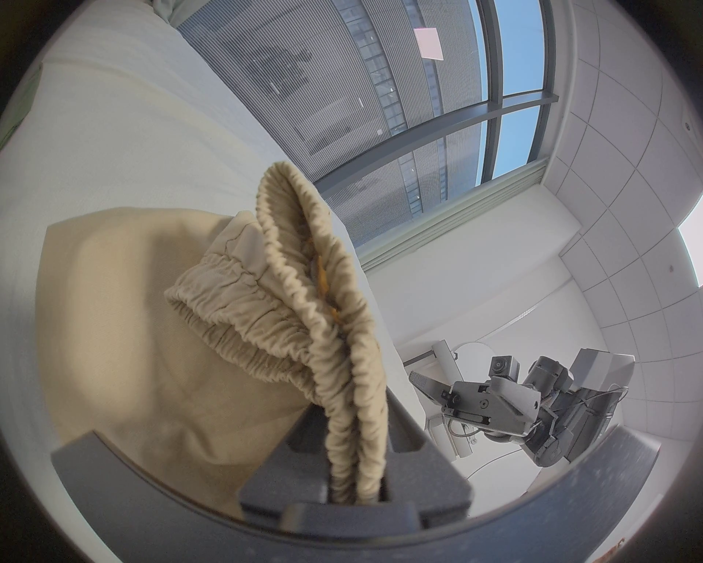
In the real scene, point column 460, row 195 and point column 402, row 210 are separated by 0.6 meters, point to point.
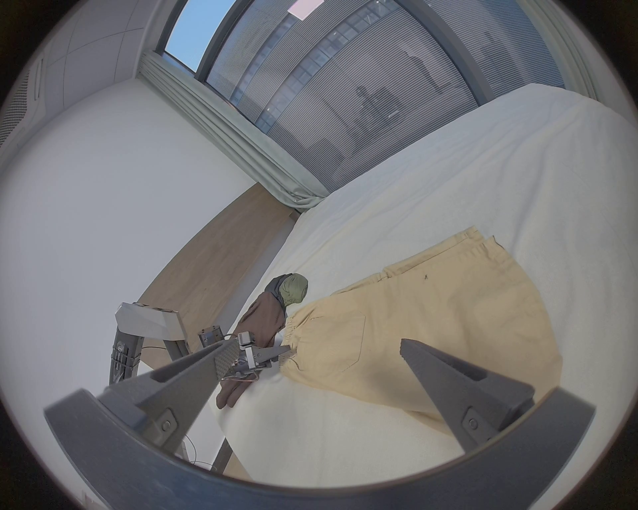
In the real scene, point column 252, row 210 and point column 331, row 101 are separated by 1.0 meters, point to point.
